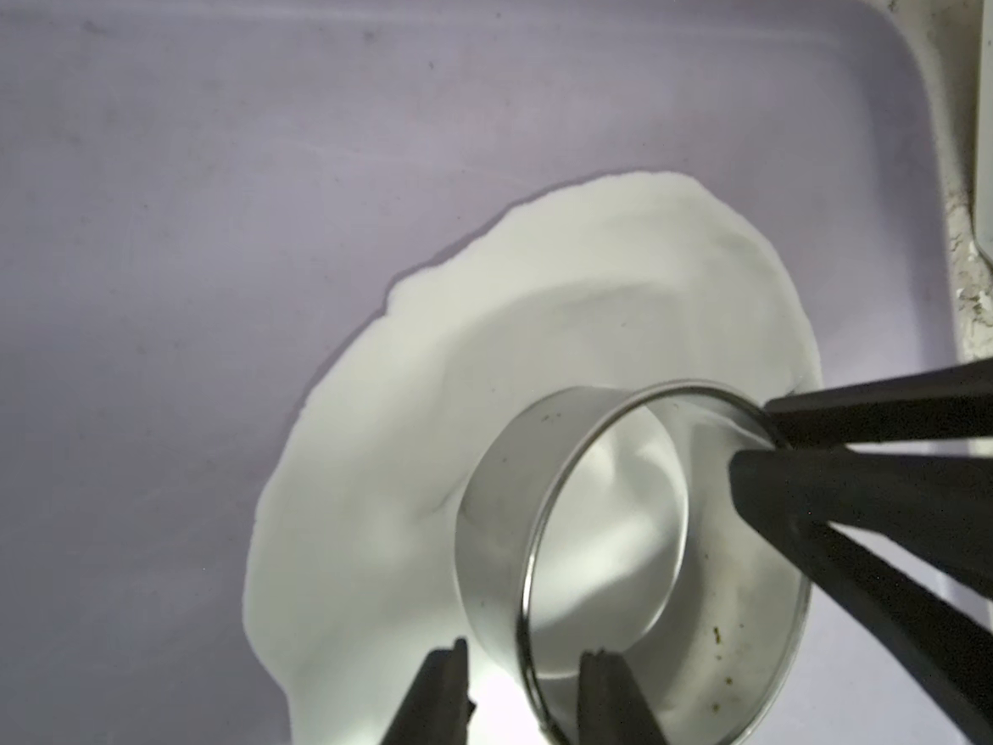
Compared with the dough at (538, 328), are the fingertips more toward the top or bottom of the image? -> The fingertips are nearer the bottom of the image than the dough at (538, 328).
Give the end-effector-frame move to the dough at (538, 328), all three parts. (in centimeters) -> The dough at (538, 328) is 0.4 centimetres to the right, 3.0 centimetres up and 6.4 centimetres forward.
